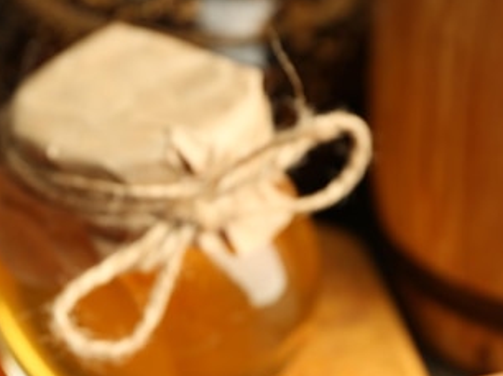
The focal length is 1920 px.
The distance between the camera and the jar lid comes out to 0.426m.
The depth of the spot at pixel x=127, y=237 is 0.424m.
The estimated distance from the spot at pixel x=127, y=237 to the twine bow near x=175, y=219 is 0.013m.
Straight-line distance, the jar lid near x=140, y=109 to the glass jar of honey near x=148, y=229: 0.029m.
